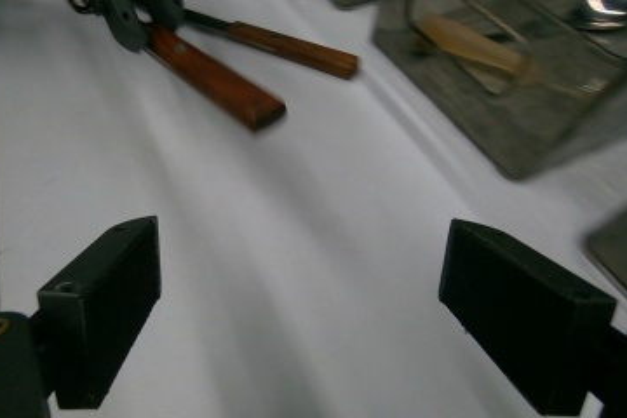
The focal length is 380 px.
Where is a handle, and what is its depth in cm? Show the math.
Location: (239, 96)
Edge pixels: (202, 92), (219, 64)
Size in the image = sqrt((219 - 202)^2 + (92 - 64)^2) = 33 px
Actual size: about 1.3 cm
Depth = focal length * actual size / size in the image = 380 * 1.3 / 33 = 15.0 cm
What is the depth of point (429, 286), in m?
0.174
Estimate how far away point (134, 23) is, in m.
0.165
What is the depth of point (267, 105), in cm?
13.2
